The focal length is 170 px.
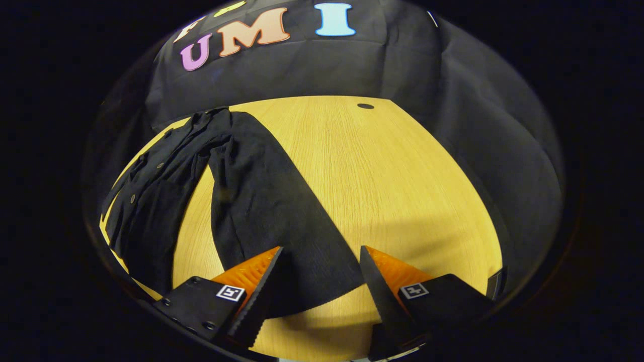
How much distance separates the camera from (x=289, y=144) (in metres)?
0.283

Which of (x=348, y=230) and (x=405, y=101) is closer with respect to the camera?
(x=348, y=230)

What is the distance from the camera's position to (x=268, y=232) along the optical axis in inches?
6.74

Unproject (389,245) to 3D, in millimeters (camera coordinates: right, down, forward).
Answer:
(75, 58, 159)

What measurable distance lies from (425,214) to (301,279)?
172 mm

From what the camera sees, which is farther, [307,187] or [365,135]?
[365,135]

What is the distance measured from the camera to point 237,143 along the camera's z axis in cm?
28.6

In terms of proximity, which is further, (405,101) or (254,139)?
(405,101)

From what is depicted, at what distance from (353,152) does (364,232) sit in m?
0.158

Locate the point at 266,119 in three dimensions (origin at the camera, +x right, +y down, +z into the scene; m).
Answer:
(-0.137, -0.231, 0.378)

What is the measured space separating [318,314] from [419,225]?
15.8cm

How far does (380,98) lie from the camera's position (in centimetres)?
56.3

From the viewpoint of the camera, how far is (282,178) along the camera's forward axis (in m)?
0.223

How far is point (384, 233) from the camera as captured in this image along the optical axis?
168 mm

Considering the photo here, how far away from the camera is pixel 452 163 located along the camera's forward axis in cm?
25.3

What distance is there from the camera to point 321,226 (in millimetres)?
175

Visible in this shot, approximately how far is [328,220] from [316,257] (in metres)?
0.047
